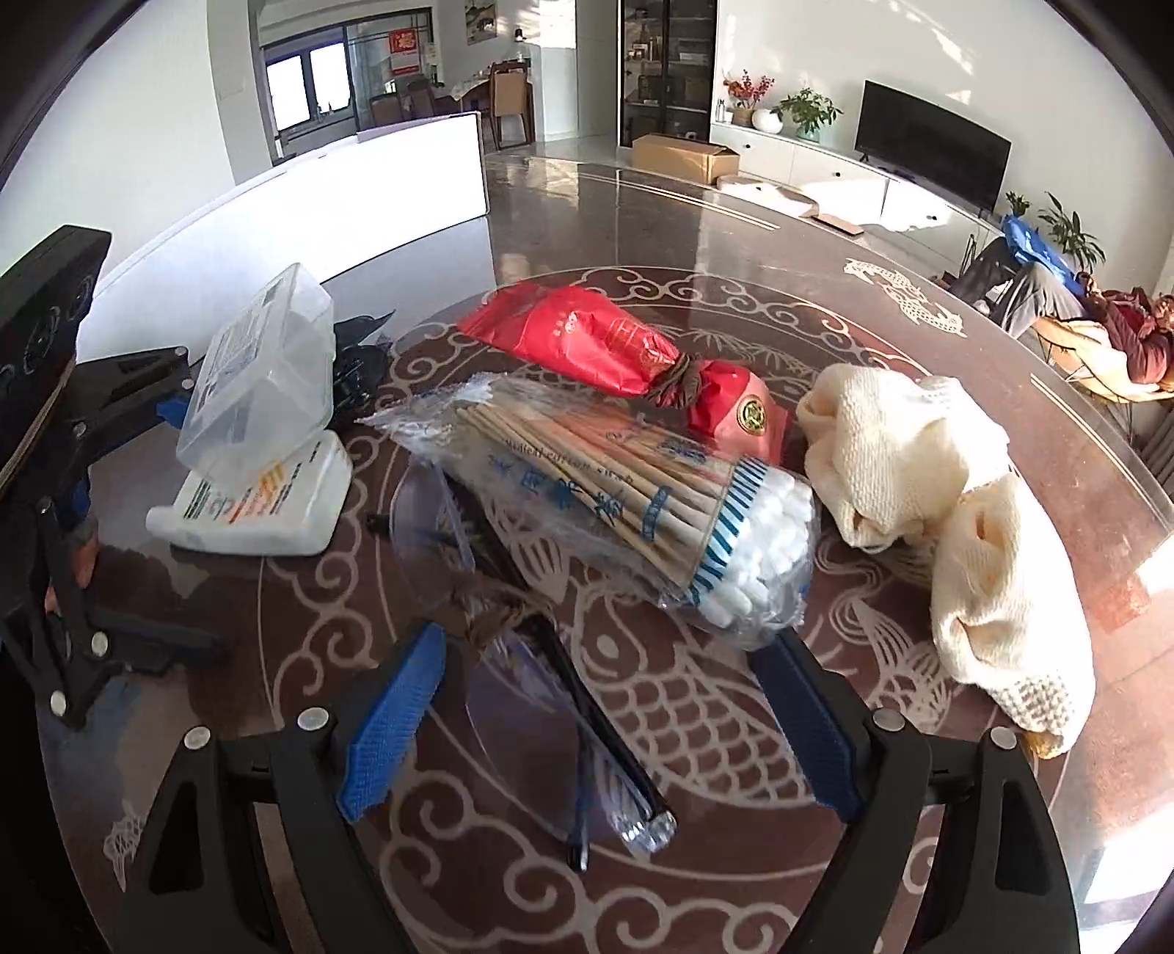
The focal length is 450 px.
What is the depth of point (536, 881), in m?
0.08
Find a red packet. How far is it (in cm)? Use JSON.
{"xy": [572, 332], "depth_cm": 14.1}
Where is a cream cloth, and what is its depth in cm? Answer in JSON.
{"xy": [894, 452], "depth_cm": 11.5}
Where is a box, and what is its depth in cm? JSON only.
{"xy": [690, 160], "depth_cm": 200.6}
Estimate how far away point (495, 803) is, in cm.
9.4
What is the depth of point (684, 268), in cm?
25.8
